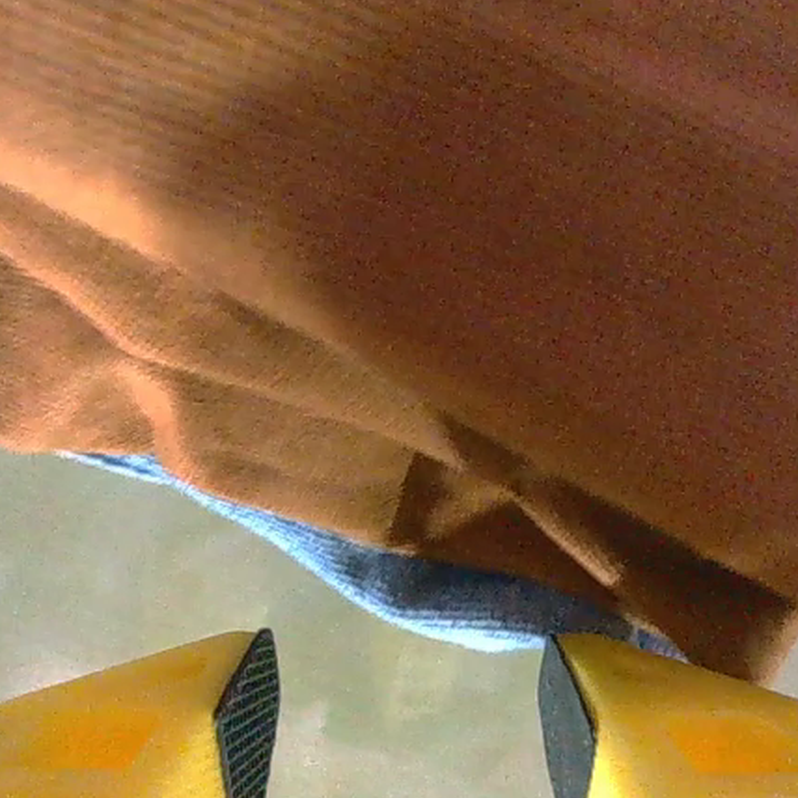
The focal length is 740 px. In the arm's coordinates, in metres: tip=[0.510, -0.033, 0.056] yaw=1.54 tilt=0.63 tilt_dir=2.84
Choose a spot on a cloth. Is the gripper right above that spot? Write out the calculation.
Cloth: pixel (560, 269)
Spot straight below the gripper: (409, 623)
Offset right in the picture ~ 0.005 m
Offset up in the picture ~ 0.036 m
Picture right, in the arm's axes = (cos(yaw), sin(yaw)) = (cos(1.54), sin(1.54)) = (0.031, 1.000)
Picture up, in the arm's axes = (-sin(yaw), cos(yaw)) = (-1.000, 0.031)
Move = offset right * picture right + offset up * picture up = 0.005 * (0.031, 1.000) + 0.036 * (-1.000, 0.031) = (-0.036, 0.006) m
Target = tip + move = (0.510, -0.033) + (-0.036, 0.006) = (0.474, -0.027) m
Length of the move = sqrt((-0.036)**2 + 0.006**2) = 0.036 m
Lined up (within 0.02 m)? 0.036 >= 0.02, so no
